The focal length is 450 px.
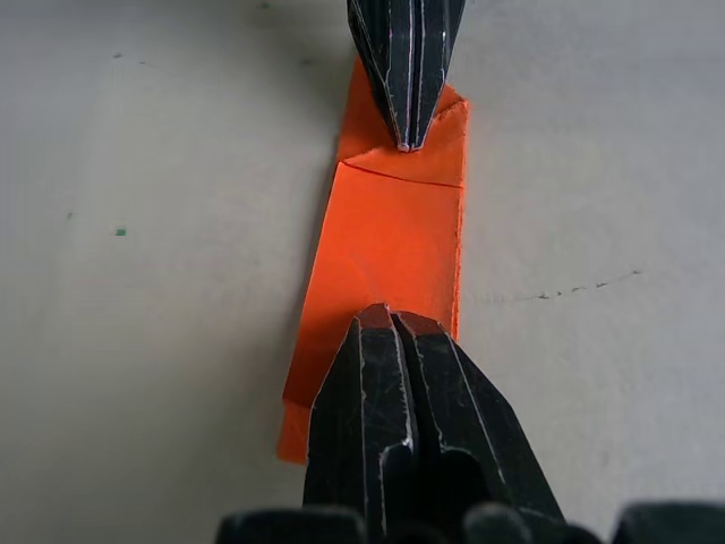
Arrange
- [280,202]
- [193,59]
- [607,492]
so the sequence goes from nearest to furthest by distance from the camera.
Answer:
[607,492] → [280,202] → [193,59]

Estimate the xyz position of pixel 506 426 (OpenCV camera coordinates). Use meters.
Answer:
(0.021, 0.023, 0.064)

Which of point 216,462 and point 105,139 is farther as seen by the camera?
point 105,139

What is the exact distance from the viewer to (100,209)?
0.119 meters

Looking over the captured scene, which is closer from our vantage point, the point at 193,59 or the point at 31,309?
the point at 31,309

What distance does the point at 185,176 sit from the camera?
12.6cm

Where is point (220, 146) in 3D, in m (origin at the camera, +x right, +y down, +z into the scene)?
(-0.042, -0.036, 0.131)

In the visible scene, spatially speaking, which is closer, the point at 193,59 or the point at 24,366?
the point at 24,366

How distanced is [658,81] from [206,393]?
0.172 m

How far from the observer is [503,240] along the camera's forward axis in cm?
11.9

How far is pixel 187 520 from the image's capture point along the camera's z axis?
0.087 meters

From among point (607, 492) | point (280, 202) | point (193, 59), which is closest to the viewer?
point (607, 492)

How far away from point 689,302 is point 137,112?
16.5cm

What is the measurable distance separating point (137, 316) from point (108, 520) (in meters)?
0.043

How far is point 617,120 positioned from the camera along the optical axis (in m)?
0.141

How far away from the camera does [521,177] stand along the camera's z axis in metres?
0.129

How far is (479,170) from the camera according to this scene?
13.0cm

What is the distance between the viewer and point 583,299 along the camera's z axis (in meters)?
0.112

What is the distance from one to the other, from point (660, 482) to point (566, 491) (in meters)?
0.021

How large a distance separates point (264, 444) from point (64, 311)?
0.195 feet

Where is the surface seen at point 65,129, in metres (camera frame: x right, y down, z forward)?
(-0.089, -0.042, 0.131)

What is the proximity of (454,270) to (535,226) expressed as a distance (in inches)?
1.10

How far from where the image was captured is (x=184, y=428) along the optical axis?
9.5cm
